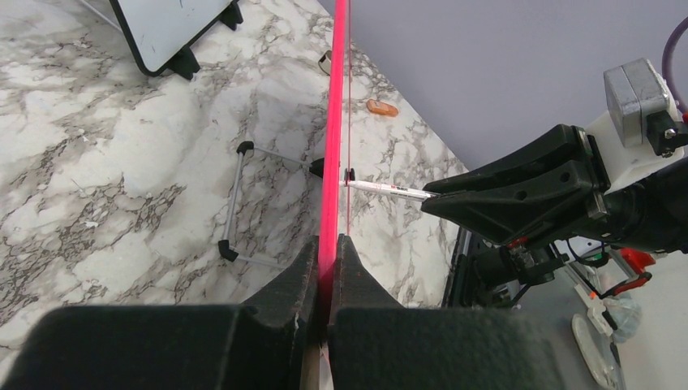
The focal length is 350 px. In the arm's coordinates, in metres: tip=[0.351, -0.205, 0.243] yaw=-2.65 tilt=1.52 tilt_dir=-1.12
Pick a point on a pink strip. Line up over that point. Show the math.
Pink strip: pixel (323, 247)
Where the gripper would land: (180, 351)
Offset right in the picture ≈ -0.018 m, after correcting for the viewing angle (in raw pixels, the point is right of the landing spot)
Offset up in the picture ≈ -0.017 m, after correcting for the viewing angle (in raw pixels, the point is above the landing spot)
Picture right, in the arm's axes = (cos(yaw), sin(yaw)) = (cos(-2.65), sin(-2.65)) = (-0.882, -0.472)
Picture up, in the arm's axes = (-sin(yaw), cos(yaw)) = (0.472, -0.882)
Move = offset right · picture right + offset up · picture up = -0.018 · (-0.882, -0.472) + (-0.017) · (0.472, -0.882) = (0.008, 0.023) m
New position = tip + move = (0.351, -0.205) + (0.008, 0.023) = (0.359, -0.182) m
Distance to move = √(0.008² + 0.023²) = 0.024 m
Lined up before the move (within 0.02 m)? 0.024 ≥ 0.02, so no
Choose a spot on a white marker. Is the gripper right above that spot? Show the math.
White marker: pixel (414, 197)
Where the gripper would land: (180, 351)
Offset right in the picture ≈ 0.126 m
Offset up in the picture ≈ 0.114 m
Picture right, in the arm's axes = (cos(yaw), sin(yaw)) = (cos(-2.65), sin(-2.65)) = (-0.882, -0.472)
Picture up, in the arm's axes = (-sin(yaw), cos(yaw)) = (0.472, -0.882)
Move = offset right · picture right + offset up · picture up = 0.126 · (-0.882, -0.472) + 0.114 · (0.472, -0.882) = (-0.057, -0.160) m
New position = tip + move = (0.351, -0.205) + (-0.057, -0.160) = (0.294, -0.365) m
Distance to move = √((-0.057)² + (-0.160)²) = 0.170 m
Lined up (within 0.02 m)? 0.170 ≥ 0.02, so no
